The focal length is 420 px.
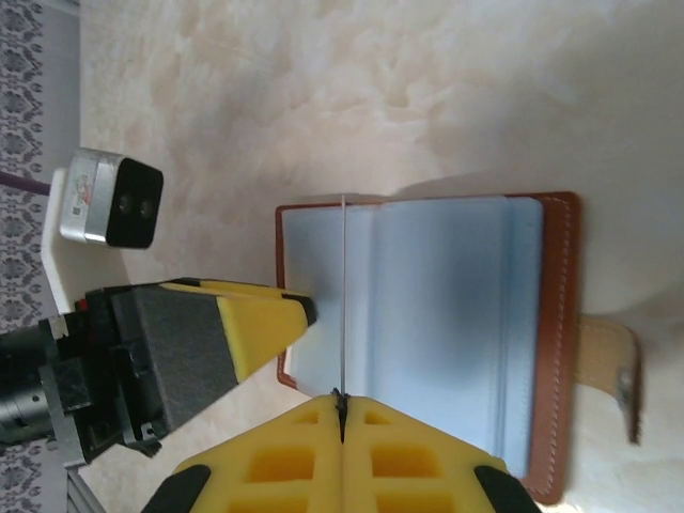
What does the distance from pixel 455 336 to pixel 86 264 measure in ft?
0.551

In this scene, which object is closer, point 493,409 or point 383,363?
point 493,409

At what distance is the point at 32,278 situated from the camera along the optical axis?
23.99 inches

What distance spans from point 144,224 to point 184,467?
0.170m

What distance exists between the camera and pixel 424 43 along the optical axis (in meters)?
0.179

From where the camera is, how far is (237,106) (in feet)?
0.941

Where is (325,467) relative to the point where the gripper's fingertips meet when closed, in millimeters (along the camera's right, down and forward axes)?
(-3, -4, -30)

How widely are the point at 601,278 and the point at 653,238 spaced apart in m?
0.018

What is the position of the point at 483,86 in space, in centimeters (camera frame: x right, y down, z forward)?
(5.4, -6.7, 16.0)

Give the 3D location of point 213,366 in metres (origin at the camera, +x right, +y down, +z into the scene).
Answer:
(-0.050, 0.041, 0.164)

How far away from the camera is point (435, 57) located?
175 millimetres

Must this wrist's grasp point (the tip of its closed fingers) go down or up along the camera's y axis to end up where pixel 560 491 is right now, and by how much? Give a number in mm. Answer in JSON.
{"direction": "down", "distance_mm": 42}

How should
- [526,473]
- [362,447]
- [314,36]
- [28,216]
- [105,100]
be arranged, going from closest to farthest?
[362,447] < [526,473] < [314,36] < [105,100] < [28,216]

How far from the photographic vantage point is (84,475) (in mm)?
569

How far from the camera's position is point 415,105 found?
0.183 meters

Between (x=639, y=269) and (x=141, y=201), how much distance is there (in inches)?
8.08

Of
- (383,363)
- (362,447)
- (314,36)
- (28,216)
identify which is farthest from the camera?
(28,216)

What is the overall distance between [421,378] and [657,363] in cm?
7.8

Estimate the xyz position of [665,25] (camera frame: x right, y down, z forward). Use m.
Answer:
(0.094, -0.068, 0.121)

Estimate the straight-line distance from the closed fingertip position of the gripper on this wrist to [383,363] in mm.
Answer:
90

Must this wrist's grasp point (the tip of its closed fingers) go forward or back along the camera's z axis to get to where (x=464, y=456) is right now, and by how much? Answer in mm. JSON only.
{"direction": "back", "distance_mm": 28}

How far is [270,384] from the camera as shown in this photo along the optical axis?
0.258 m

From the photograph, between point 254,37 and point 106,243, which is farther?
point 254,37

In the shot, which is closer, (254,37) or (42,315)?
(254,37)

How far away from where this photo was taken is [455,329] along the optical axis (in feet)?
0.517

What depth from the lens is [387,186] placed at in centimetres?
19.4

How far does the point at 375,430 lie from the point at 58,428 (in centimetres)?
14.4
